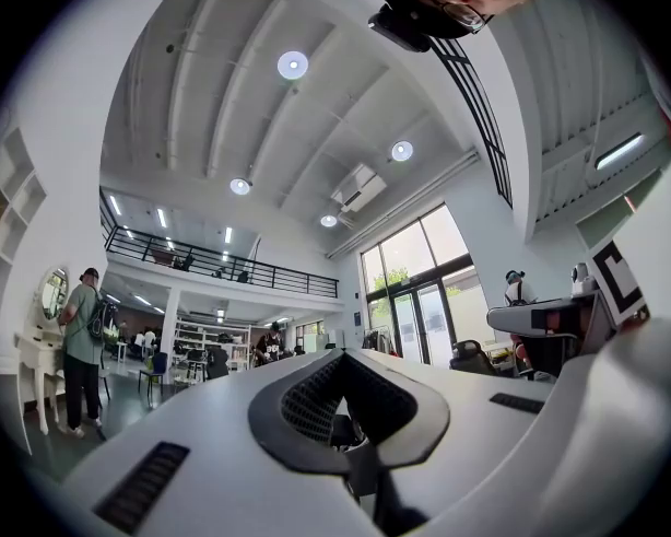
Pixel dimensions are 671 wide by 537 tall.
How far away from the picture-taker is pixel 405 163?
4405 mm

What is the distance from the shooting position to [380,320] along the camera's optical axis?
526.9cm

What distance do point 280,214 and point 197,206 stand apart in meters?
3.05

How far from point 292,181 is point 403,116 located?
3898mm

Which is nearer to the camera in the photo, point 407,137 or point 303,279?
point 407,137

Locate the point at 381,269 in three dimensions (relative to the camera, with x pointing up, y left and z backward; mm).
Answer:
(-42, -1639, -5683)

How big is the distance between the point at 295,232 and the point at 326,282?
2402mm

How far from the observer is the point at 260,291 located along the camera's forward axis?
4794mm

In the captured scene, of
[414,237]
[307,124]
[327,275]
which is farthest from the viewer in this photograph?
[327,275]

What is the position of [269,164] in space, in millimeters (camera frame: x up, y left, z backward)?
(3276, 2108, -4510)

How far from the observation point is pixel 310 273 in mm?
6400

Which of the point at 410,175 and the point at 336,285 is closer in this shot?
the point at 410,175

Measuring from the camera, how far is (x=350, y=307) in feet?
20.01

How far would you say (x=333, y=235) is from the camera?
294.58 inches

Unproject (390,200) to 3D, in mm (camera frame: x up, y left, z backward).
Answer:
(2283, -1849, -5129)

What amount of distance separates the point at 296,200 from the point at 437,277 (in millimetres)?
5354

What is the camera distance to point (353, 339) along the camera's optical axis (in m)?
5.67

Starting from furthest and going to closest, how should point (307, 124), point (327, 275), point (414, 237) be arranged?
point (327, 275), point (414, 237), point (307, 124)

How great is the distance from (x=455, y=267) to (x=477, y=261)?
64.7 cm

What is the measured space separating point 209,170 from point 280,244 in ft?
11.88

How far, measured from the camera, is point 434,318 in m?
3.98

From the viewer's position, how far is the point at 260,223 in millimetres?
5740
